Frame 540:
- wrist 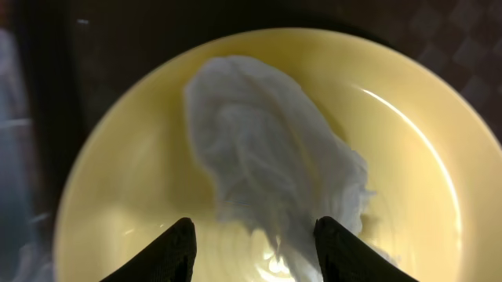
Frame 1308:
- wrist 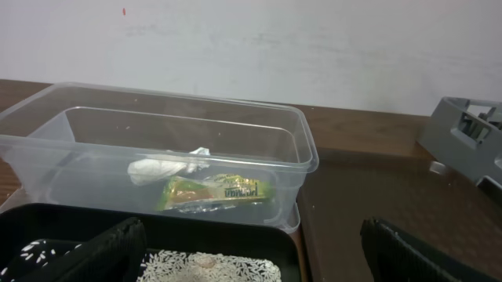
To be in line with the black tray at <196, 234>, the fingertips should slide 55 mm left.
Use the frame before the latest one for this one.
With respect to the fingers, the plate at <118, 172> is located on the left.
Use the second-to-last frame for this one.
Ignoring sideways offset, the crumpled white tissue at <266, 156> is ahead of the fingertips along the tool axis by 17 mm.
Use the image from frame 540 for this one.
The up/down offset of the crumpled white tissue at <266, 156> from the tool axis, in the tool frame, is 23 mm up.
